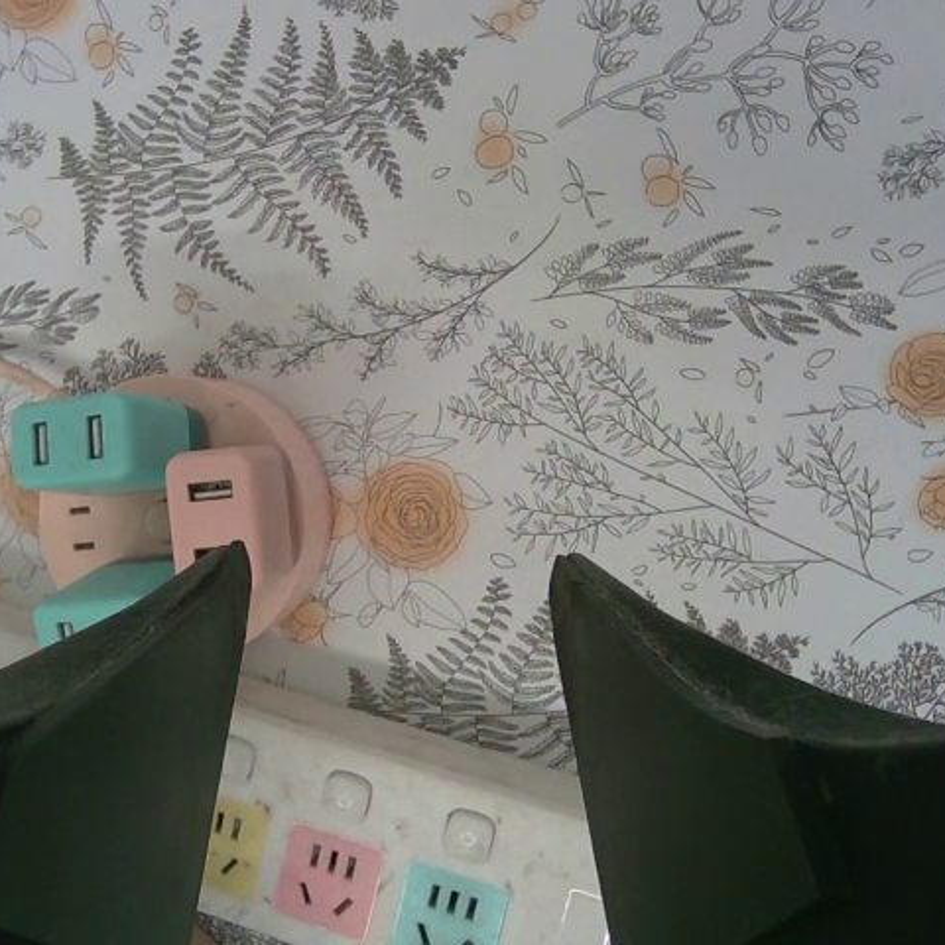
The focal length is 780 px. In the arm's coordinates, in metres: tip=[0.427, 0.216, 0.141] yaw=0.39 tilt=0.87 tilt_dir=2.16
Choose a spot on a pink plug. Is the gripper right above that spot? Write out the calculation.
Pink plug: at (223, 508)
Going straight down, the gripper lands at: (483, 516)
Gap right in the image ≈ -0.061 m
Gap up in the image ≈ 0.007 m
Image right, in the arm's axes = (cos(yaw), sin(yaw)) = (cos(0.39), sin(0.39)) = (0.925, 0.380)
Image up, in the arm's axes = (-sin(yaw), cos(yaw)) = (-0.380, 0.925)
Move = gap right * image right + gap up * image up = -0.061 * (0.925, 0.380) + 0.007 * (-0.380, 0.925) = (-0.059, -0.017) m
New position = tip + move = (0.427, 0.216) + (-0.059, -0.017) = (0.368, 0.199) m
Length of the move = sqrt((-0.059)^2 + (-0.017)^2) = 0.061 m
Lined up (within 0.02 m)? 0.061 >= 0.02, so no
